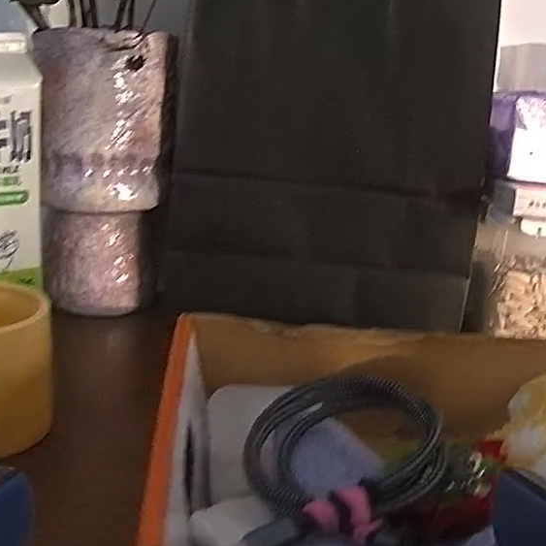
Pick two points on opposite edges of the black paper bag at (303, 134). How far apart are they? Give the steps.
Real span ≈ 25.6 cm
Opposite edges: (174, 121), (491, 153)
Span in pixels = √((491 - 174)² + (153 - 121)²) = 319 px
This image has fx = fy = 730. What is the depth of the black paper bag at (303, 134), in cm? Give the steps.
Distance = focal length × real span / span in pixels = 730 × 25.6 / 319 = 58.6 cm
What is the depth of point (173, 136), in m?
0.594
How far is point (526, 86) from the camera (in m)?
0.592
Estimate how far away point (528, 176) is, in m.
0.547
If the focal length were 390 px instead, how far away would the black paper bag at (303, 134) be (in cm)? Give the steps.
Distance = focal length × real span / span in pixels = 390 × 25.6 / 319 = 31.3 cm
